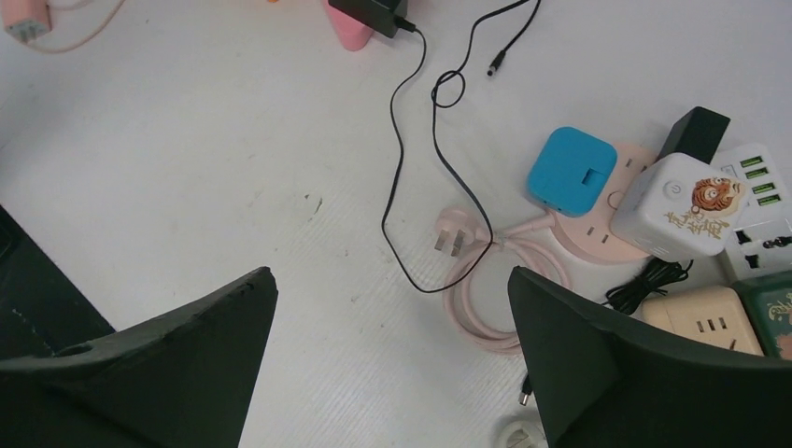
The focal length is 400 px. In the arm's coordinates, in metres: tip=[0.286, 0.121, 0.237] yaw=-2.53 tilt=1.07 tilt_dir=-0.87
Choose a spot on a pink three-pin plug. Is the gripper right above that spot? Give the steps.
Pink three-pin plug: at (453, 235)
Going straight down, the gripper lands at: (434, 290)
Gap right in the image ≈ 0.019 m
Gap up in the image ≈ 0.046 m
Image right, in the arm's axes = (cos(yaw), sin(yaw)) = (cos(-2.53), sin(-2.53)) = (-0.819, -0.574)
Image up, in the arm's axes = (-sin(yaw), cos(yaw)) = (0.574, -0.819)
Move = gap right × image right + gap up × image up = 0.019 × (-0.819, -0.574) + 0.046 × (0.574, -0.819) = (0.011, -0.049) m
Target = tip + move = (0.286, 0.121) + (0.011, -0.049) = (0.297, 0.072) m
Distance to move = √(0.011² + (-0.049)²) = 0.050 m
Lined up (within 0.02 m)? 0.050 ≥ 0.02, so no
